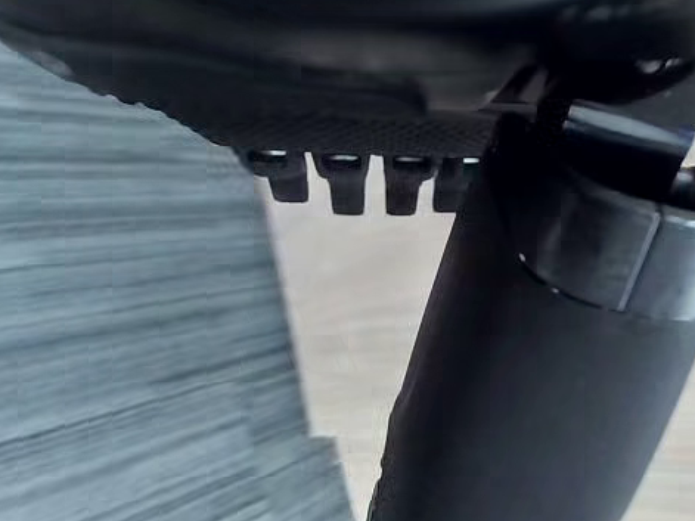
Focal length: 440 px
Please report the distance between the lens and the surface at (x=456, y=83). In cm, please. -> Approx. 4.9 cm
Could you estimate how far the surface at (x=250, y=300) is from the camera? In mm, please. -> Approx. 692 mm
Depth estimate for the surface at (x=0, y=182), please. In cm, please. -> Approx. 59.2 cm
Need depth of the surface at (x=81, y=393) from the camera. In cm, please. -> Approx. 56.3 cm
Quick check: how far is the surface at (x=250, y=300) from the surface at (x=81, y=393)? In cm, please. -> Approx. 22.9 cm
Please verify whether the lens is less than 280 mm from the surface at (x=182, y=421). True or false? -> False
